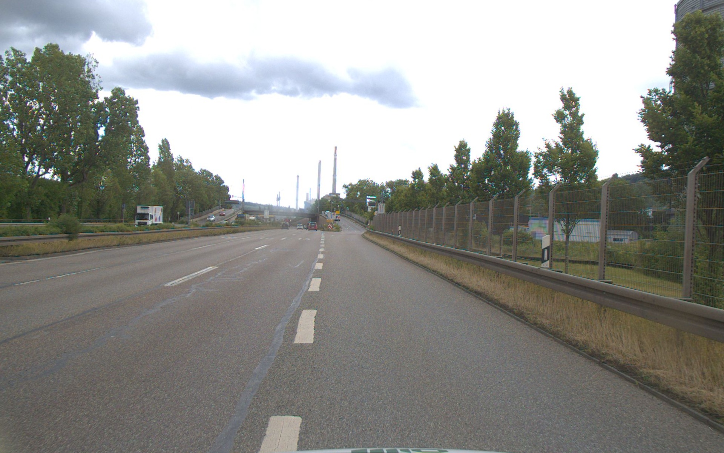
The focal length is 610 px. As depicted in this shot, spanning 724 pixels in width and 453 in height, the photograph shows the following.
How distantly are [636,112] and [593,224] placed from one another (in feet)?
10.1

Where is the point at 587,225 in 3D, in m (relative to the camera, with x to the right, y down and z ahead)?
(4.00, 0.04, 11.08)

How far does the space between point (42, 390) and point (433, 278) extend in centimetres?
1241

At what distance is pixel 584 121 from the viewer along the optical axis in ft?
66.4

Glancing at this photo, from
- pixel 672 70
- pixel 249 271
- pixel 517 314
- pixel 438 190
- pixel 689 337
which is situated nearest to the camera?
pixel 689 337

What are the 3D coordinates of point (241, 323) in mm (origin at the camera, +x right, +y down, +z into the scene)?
(-1903, 1440, 9174)

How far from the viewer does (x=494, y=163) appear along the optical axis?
27.5 metres

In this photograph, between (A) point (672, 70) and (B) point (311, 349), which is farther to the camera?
(A) point (672, 70)

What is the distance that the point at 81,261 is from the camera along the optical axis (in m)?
22.7

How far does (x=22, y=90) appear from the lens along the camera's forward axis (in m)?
71.7

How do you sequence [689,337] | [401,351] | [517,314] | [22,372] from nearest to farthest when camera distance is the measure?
[22,372] → [689,337] → [401,351] → [517,314]

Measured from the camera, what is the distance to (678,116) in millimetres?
12966

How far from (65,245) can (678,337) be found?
24512mm

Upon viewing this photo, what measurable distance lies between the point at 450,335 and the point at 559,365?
2098 millimetres

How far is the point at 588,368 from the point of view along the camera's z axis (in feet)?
21.6

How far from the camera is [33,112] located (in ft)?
242

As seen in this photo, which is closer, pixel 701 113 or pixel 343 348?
pixel 343 348

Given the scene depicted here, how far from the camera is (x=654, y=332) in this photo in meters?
7.11

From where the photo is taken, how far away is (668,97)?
12.9 meters

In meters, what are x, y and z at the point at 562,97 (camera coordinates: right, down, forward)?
(6.52, -3.99, 20.39)

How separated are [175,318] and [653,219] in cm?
737

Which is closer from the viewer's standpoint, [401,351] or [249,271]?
[401,351]

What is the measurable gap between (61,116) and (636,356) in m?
78.4
